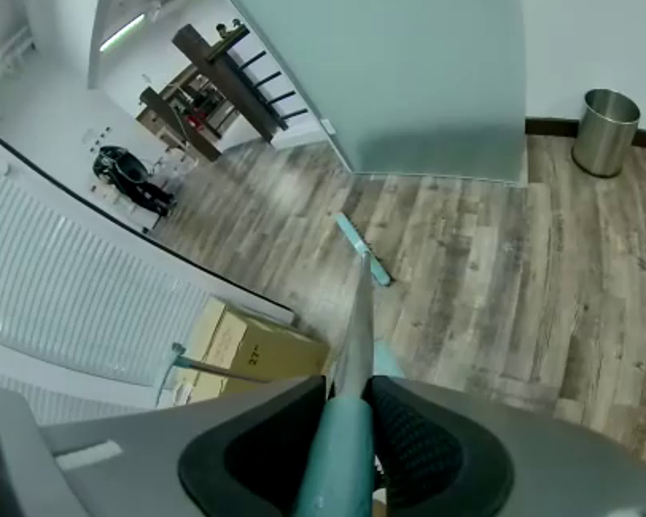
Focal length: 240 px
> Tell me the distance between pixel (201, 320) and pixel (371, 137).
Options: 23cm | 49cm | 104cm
104cm
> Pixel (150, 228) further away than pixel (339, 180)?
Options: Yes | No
Yes
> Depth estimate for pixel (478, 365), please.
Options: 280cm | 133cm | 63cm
63cm
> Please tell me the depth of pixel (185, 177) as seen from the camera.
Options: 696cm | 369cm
369cm
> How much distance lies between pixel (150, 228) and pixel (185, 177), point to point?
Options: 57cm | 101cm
101cm
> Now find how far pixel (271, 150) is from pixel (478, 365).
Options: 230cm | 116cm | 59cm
230cm
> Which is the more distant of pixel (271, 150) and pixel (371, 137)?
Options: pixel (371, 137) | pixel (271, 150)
pixel (271, 150)
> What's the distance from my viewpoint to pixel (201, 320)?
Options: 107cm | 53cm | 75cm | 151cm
75cm
